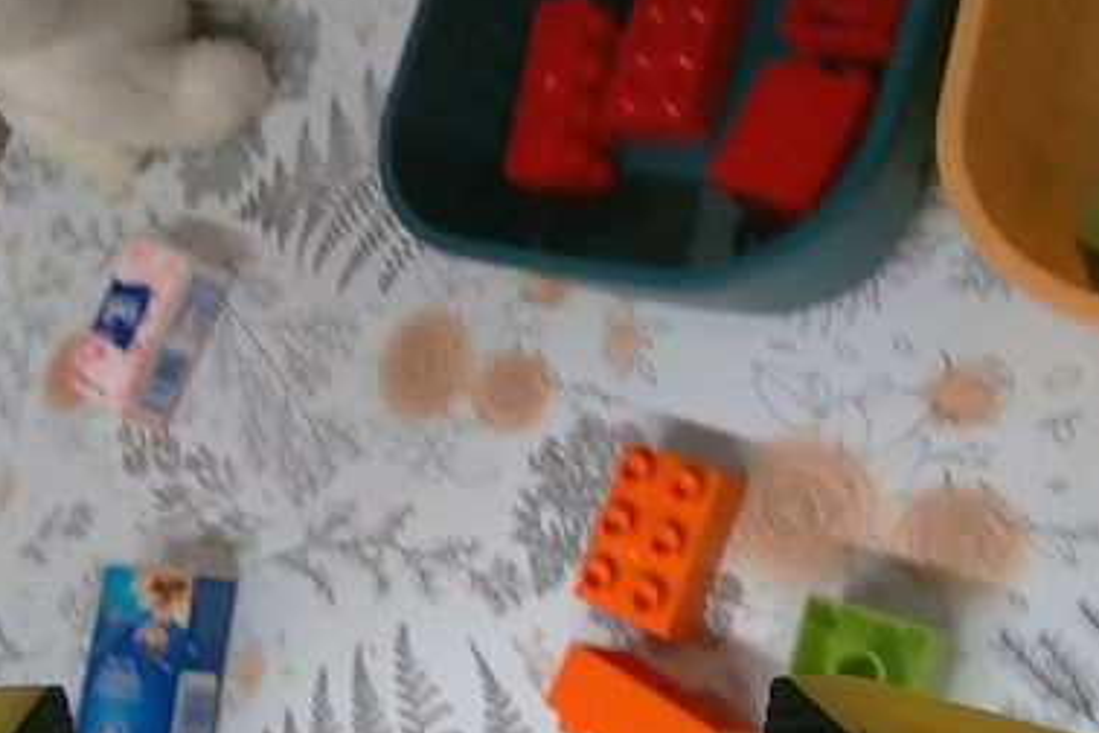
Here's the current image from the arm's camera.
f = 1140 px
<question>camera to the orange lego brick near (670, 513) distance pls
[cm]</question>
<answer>31.7 cm</answer>
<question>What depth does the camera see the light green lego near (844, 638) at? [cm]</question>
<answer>27.8 cm</answer>
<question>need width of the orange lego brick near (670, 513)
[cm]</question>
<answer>3.3 cm</answer>
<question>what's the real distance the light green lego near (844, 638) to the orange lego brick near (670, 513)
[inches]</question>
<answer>2.2 in</answer>
